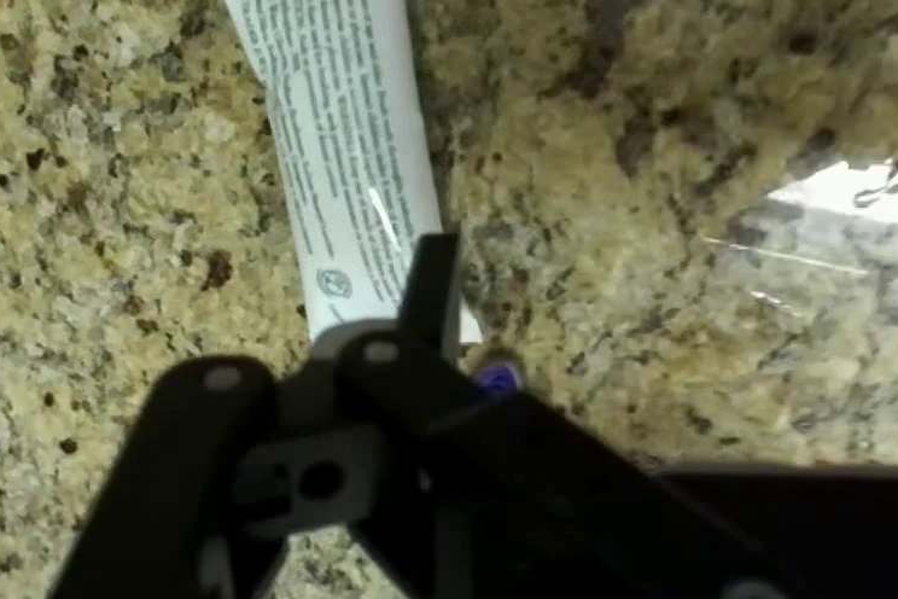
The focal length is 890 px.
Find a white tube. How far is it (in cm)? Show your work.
Pixel: (327, 44)
Edges: (239, 39), (407, 13)
Span in the image = √((407 − 239)² + (39 − 13)²) = 170 px
True span ≈ 4.4 cm
Distance from the camera = focal length × true span / span in the image = 890 × 4.4 / 170 = 23.0 cm
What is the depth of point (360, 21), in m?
0.219
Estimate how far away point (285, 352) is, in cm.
27.2
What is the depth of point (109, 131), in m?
0.267
